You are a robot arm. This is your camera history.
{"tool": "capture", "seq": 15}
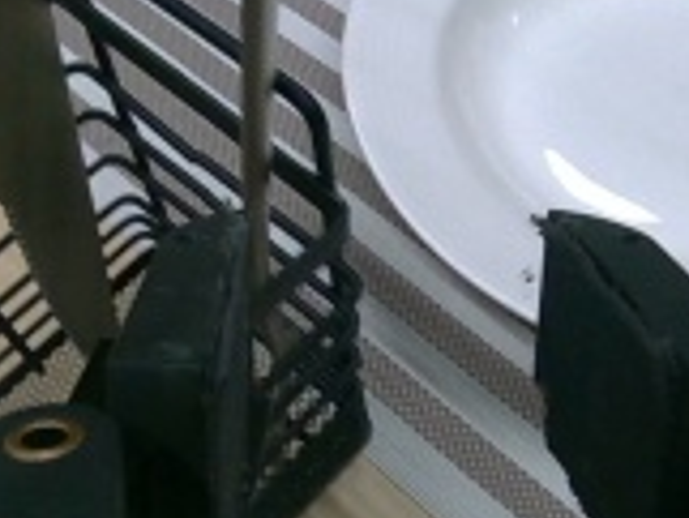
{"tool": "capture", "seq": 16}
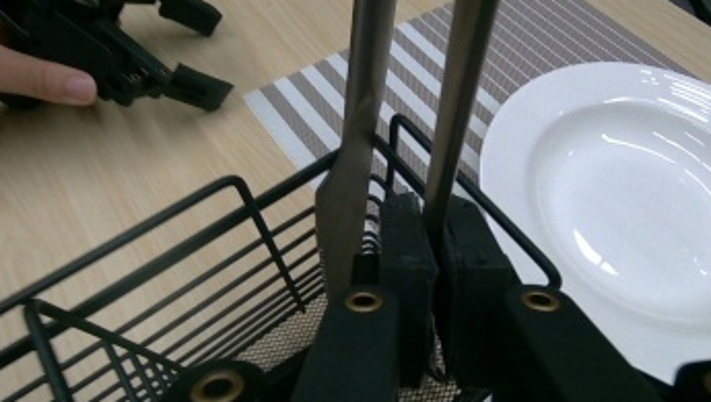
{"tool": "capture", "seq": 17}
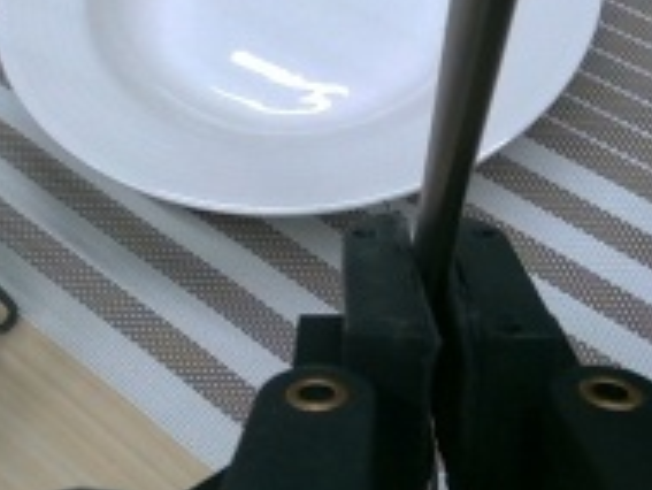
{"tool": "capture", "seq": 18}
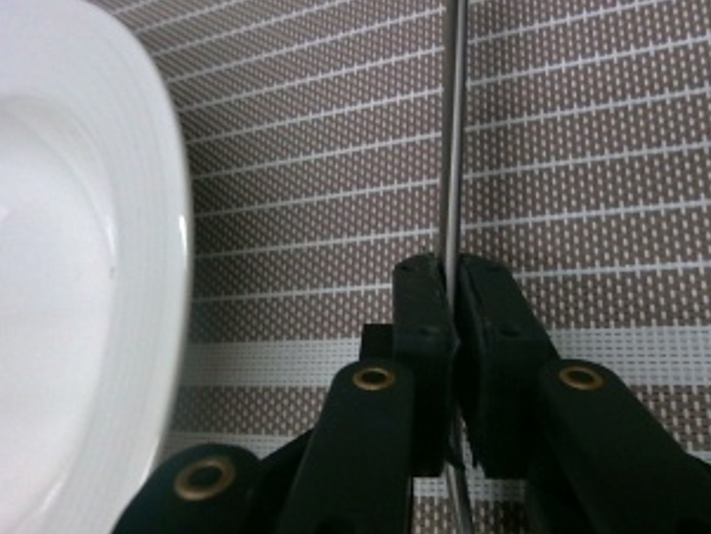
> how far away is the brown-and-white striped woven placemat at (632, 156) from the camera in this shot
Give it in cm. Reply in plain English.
In this image, the depth of the brown-and-white striped woven placemat at (632, 156) is roughly 10.6 centimeters.
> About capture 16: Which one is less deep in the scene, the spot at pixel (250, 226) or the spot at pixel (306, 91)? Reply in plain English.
Measured from the camera, the closer of the spot at pixel (250, 226) and the spot at pixel (306, 91) is the spot at pixel (250, 226).
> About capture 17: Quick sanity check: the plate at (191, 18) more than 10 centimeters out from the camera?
yes
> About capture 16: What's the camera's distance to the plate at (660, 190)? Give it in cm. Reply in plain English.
Relative to the camera, the plate at (660, 190) sits at a depth of 27.1 centimeters.
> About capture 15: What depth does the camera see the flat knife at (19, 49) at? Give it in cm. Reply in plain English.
The scene depth at the flat knife at (19, 49) is 16.8 centimeters.
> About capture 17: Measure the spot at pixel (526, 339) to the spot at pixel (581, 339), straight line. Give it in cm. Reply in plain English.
The segment joining the spot at pixel (526, 339) and the spot at pixel (581, 339) has a length of 16.4 centimeters.
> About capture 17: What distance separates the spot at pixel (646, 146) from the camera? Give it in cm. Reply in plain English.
The spot at pixel (646, 146) sits 25.6 centimeters from the camera.
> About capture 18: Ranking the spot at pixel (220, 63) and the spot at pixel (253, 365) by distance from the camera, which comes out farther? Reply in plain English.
Between the spot at pixel (220, 63) and the spot at pixel (253, 365), the greater distance from the camera belongs to the spot at pixel (220, 63).
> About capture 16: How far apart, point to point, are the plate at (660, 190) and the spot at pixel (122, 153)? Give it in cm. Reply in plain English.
distance from the plate at (660, 190) to the spot at pixel (122, 153) is roughly 34.9 centimeters
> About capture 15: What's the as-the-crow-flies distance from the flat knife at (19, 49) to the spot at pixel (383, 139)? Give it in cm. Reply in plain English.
The spot at pixel (383, 139) lies at a distance from the flat knife at (19, 49) of about 12.1 centimeters.
